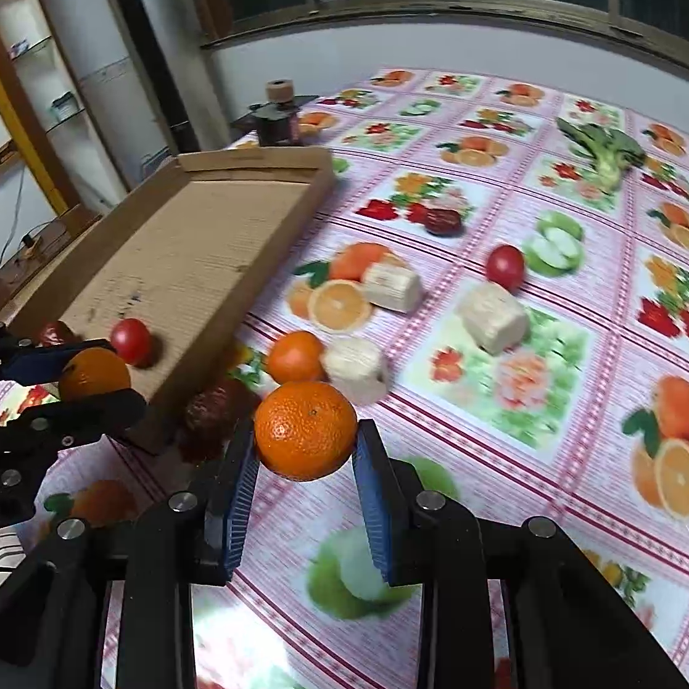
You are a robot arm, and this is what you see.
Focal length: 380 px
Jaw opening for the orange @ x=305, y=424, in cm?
3.0 centimetres
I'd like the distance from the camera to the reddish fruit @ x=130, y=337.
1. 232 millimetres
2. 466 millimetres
1.
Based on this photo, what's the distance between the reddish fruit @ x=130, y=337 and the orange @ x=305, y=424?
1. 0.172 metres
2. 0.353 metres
1.
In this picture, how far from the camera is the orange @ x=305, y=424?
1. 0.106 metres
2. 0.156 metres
1.
